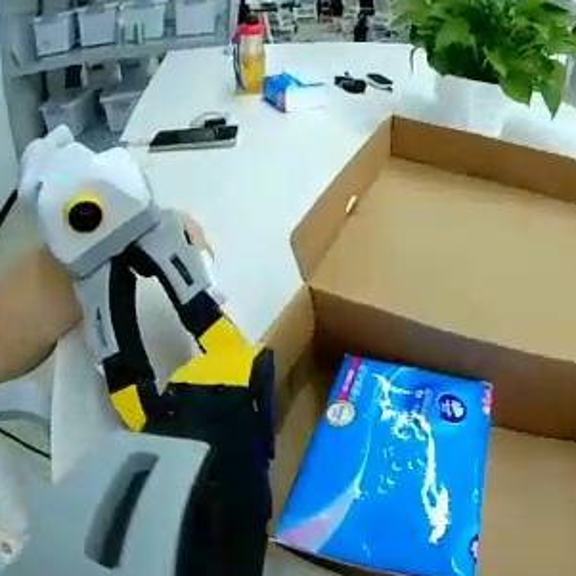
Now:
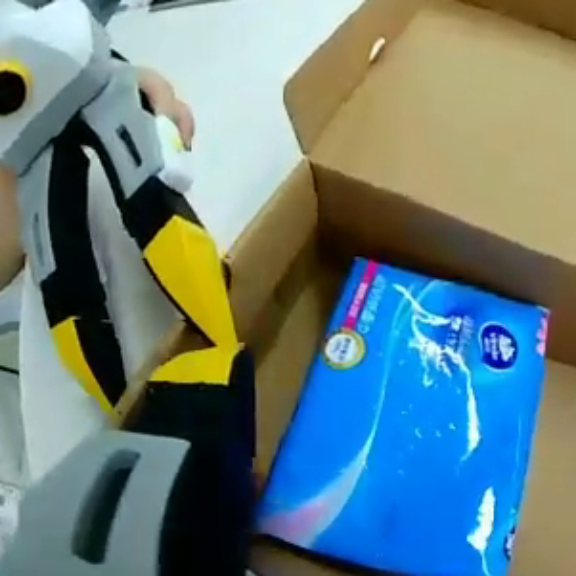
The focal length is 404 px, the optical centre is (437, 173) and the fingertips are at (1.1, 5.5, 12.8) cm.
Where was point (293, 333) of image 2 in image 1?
[297, 417]
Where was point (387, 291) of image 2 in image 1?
[368, 376]
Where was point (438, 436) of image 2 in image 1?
[410, 468]
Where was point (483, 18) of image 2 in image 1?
[431, 172]
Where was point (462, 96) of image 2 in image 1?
[415, 236]
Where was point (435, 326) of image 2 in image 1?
[403, 395]
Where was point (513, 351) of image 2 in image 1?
[463, 410]
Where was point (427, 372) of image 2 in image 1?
[400, 430]
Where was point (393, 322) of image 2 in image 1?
[373, 395]
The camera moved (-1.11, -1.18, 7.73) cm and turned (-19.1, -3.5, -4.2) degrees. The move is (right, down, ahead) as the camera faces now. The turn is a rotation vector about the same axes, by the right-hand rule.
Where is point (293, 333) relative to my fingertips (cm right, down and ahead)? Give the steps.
Same point in image 1: (297, 417)
Lens distortion: too large to triangulate
Estimated depth ~ 20.0 cm
Right of the camera ~ -7.9 cm
Down from the camera ~ 8.8 cm
From the fingertips = (right, down, depth) - fingertips = (-7.9, 8.8, 20.0) - (1.1, 5.5, 12.8) = (-9.0, 3.3, 7.2) cm
Between the fingers? no
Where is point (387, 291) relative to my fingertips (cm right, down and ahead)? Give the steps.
Same point in image 1: (368, 376)
Lens distortion: too large to triangulate
Estimated depth ~ 17.0 cm
Right of the camera ~ -2.2 cm
Down from the camera ~ 5.1 cm
From the fingertips = (right, down, depth) - fingertips = (-2.2, 5.1, 17.0) - (1.1, 5.5, 12.8) = (-3.3, -0.4, 4.2) cm
Between the fingers? no
